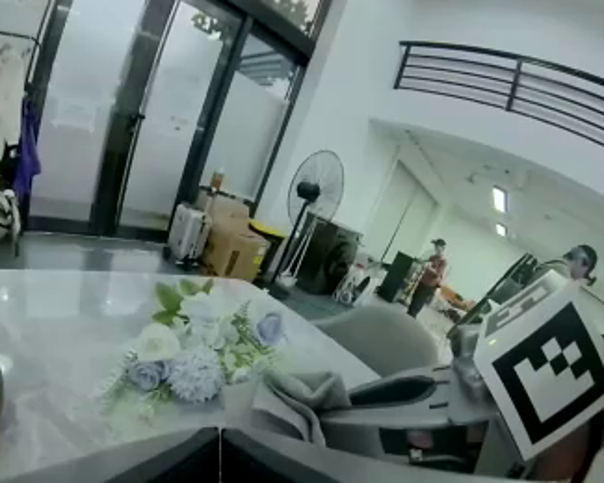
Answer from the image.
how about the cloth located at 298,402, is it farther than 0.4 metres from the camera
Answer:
no
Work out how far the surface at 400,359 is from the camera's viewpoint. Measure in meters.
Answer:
around 0.70 metres
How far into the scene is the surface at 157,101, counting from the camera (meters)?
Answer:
around 2.21 metres
